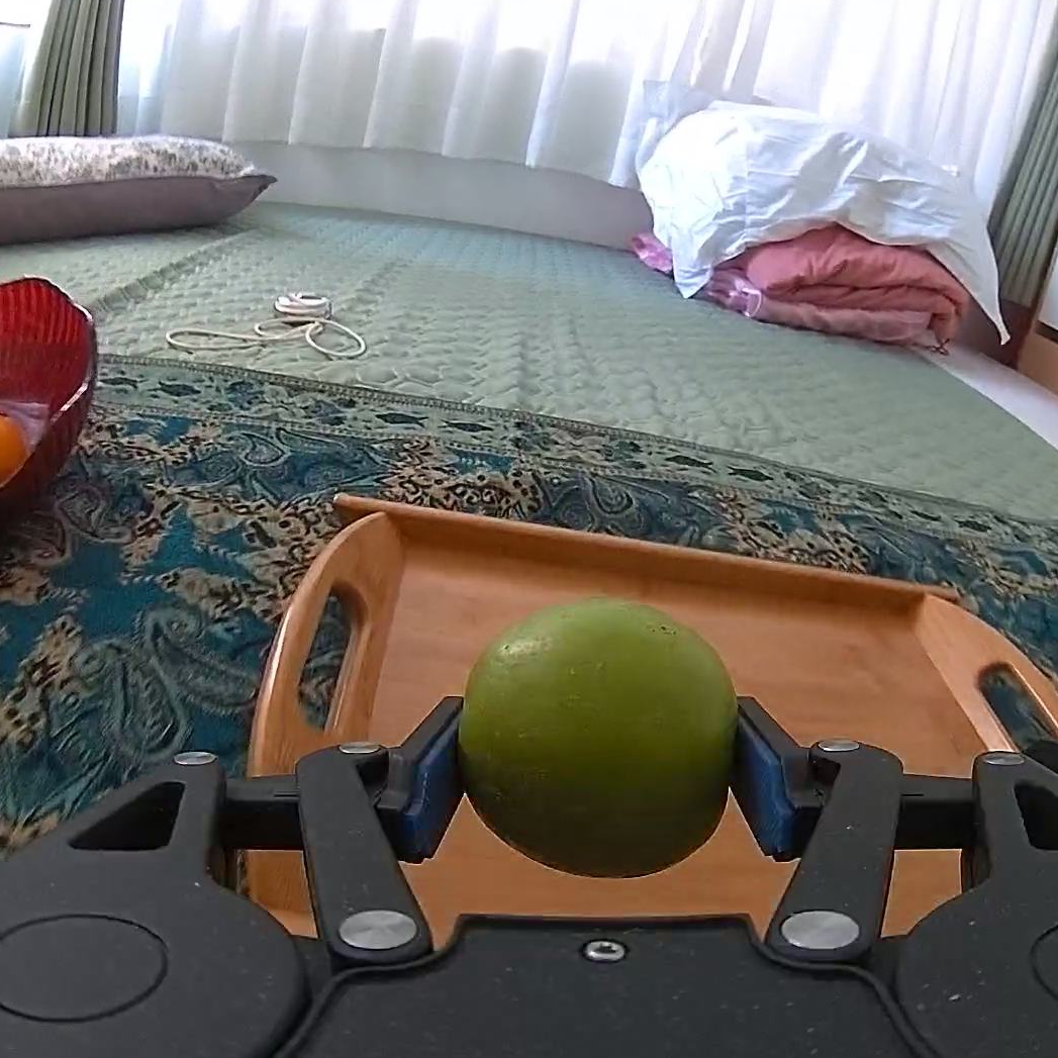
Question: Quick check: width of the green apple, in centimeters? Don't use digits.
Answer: five centimetres

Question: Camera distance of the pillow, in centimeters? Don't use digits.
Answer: eighty-nine centimetres

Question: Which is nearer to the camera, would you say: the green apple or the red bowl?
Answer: the green apple

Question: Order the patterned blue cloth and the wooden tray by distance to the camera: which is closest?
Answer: the patterned blue cloth

